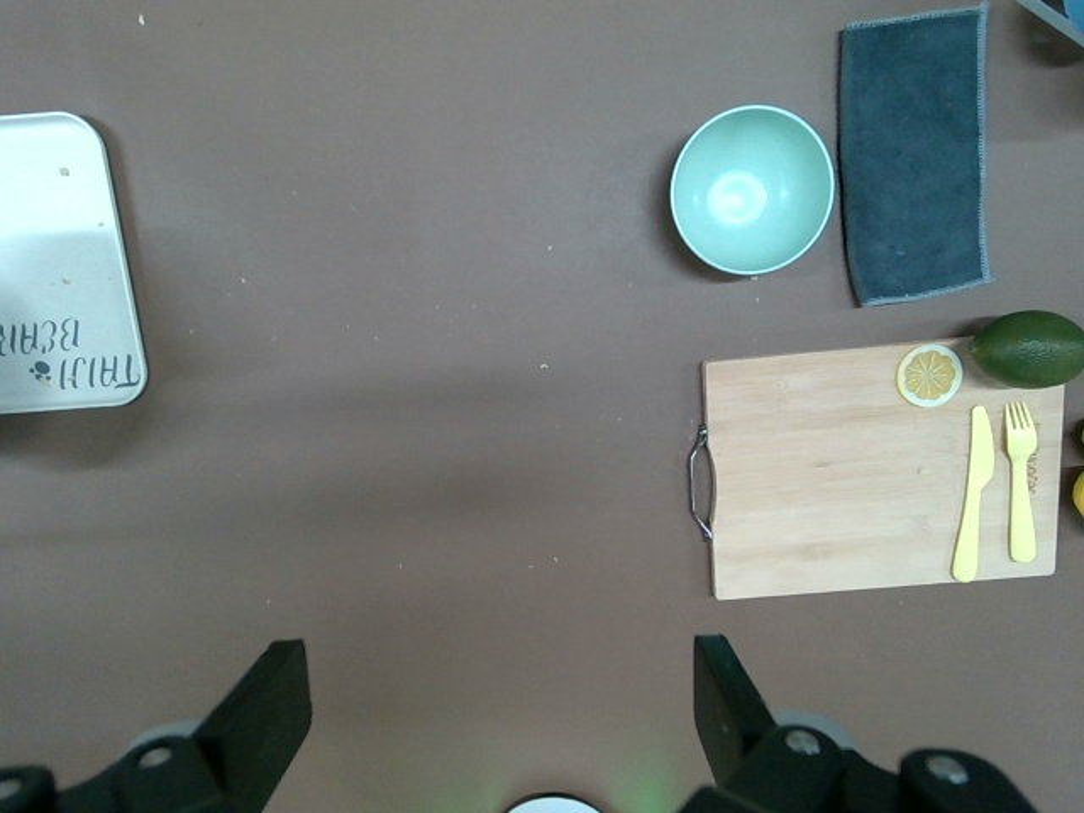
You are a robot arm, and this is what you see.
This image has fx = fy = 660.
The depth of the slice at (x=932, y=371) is 59.7 centimeters.
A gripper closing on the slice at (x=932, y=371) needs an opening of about 5.8 centimeters.
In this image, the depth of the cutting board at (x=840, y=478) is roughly 62.1 centimeters.
